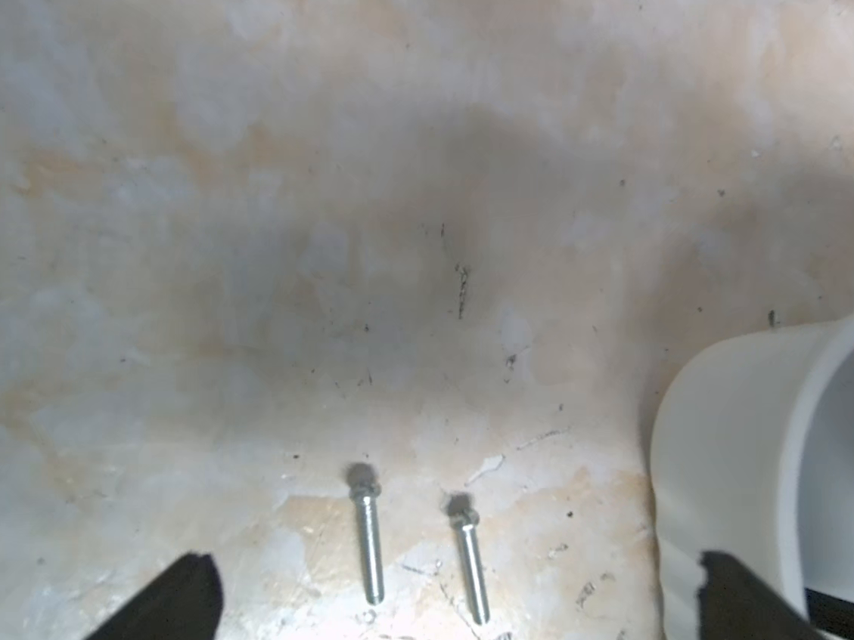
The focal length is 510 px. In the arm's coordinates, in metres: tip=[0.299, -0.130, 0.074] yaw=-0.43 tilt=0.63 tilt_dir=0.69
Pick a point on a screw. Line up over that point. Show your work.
Screw: at (467, 517)
Going straight down, the gripper lands at: (405, 485)
Offset right in the picture ≈ 0.019 m
Offset up in the picture ≈ -0.010 m
Picture right, in the arm's axes = (cos(yaw), sin(yaw)) = (cos(-0.43), sin(-0.43)) = (0.909, -0.417)
Picture up, in the arm's axes = (-sin(yaw), cos(yaw)) = (0.417, 0.909)
Move = offset right × picture right + offset up × picture up = 0.019 × (0.909, -0.417) + (-0.010) × (0.417, 0.909) = (0.013, -0.017) m
New position = tip + move = (0.299, -0.130) + (0.013, -0.017) = (0.312, -0.147) m
Length of the move = √(0.013² + (-0.017)²) = 0.021 m
Lined up before moving (within 0.02 m)? 0.021 ≥ 0.02, so no
